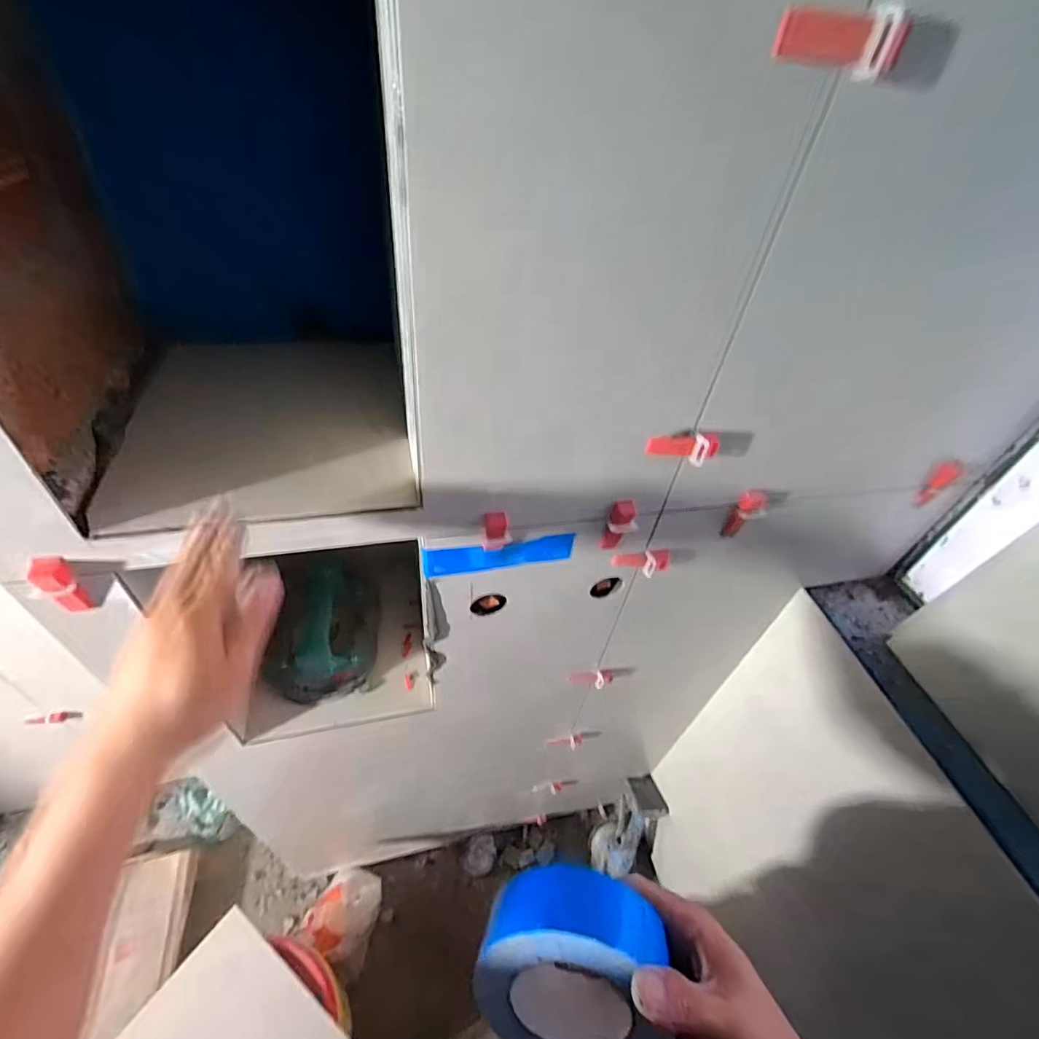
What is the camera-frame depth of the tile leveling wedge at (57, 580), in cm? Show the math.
Edges: (30, 562), (96, 606)
Actual size across the line of sight ~ 6.7 cm
Size in the image = sqrt((96 - 30)**2 + (606 - 562)**2) = 79 px
Focal length ~ 500 px
Distance from the camera = focal length * actual size / size in the image = 500 * 6.7 / 79 = 42.4 cm
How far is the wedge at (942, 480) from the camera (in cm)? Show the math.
Edges: (915, 501), (964, 464)
Actual size across the line of sight ~ 8.0 cm
Size in the image = sqrt((964 - 915)**2 + (501 - 464)**2) = 61 px
Distance from the camera = focal length * actual size / size in the image = 500 * 8.0 / 61 = 65.6 cm
